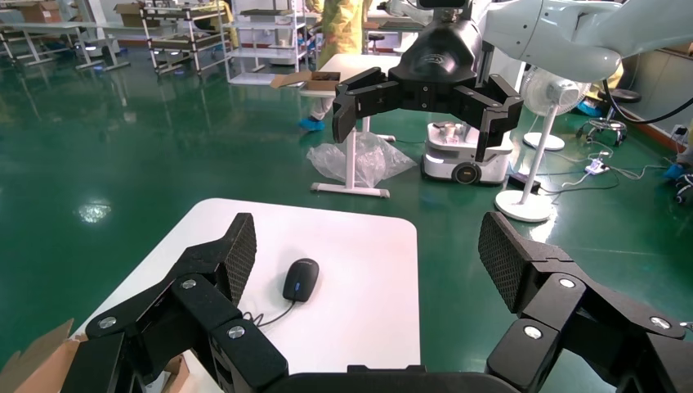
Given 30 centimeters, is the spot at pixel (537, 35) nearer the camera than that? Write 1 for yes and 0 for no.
0
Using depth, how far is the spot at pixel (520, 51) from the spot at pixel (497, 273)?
46 centimeters
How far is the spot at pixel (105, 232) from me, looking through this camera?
187 centimeters
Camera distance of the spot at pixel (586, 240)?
169 centimeters
